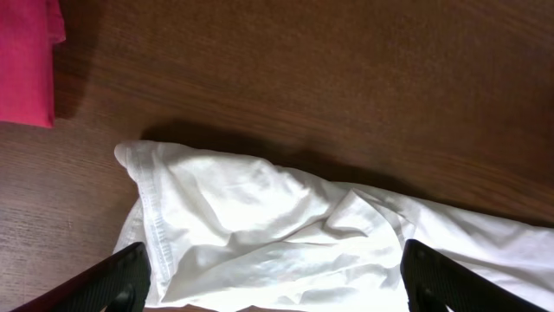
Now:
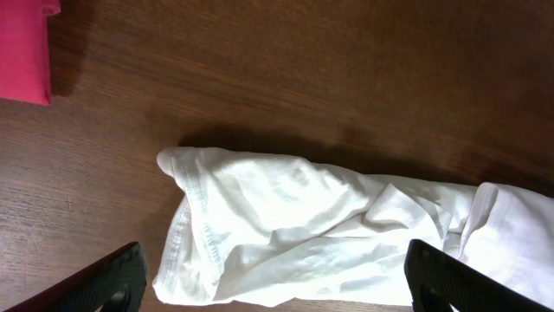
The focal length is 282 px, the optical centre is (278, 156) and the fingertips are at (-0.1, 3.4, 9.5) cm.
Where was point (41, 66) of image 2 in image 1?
[45, 91]
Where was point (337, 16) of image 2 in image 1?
[330, 39]
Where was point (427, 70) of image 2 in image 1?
[418, 89]
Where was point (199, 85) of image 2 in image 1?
[197, 106]
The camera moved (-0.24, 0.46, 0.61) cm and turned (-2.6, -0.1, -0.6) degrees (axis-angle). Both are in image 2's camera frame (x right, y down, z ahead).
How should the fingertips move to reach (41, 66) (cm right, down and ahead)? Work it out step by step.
Same point in image 1: (45, 91)
Lens distortion: small
Without the rotation = (45, 91) rotated by (2.6, 0.1, 0.6) degrees = (44, 75)
Disparity in y = 75 - 66 = 9 px, too small to triangulate
Estimated depth: about 18.7 cm
Right of the camera: about -15.9 cm
Down from the camera: about -6.1 cm
Offset = (right, down, depth) - fingertips = (-15.9, -6.1, 18.7) - (-0.1, 3.4, 9.5) = (-15.8, -9.5, 9.2) cm
If I closed now, would that point be between the fingertips? no
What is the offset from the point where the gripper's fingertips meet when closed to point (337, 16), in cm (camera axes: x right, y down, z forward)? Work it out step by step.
Same point in image 1: (330, 39)
Lens distortion: small
Without the rotation = (330, 39) rotated by (2.6, 0.1, 0.6) degrees = (333, 24)
Disparity in y = 24 - 16 = 8 px, too small to triangulate
Estimated depth: about 23.1 cm
Right of the camera = (x - centre x) * depth / focal length = (337 - 278) * 23.1 / 282 = 4.8 cm
Down from the camera = (y - centre y) * depth / focal length = (16 - 156) * 23.1 / 282 = -11.5 cm
Offset = (right, down, depth) - fingertips = (4.8, -11.5, 23.1) - (-0.1, 3.4, 9.5) = (4.9, -14.9, 13.6) cm
If I closed now, would that point be between the fingertips? no
